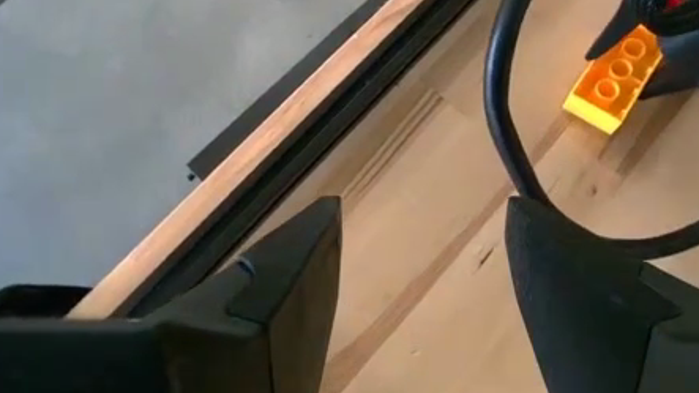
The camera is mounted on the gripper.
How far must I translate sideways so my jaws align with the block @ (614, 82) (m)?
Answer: right by 0.119
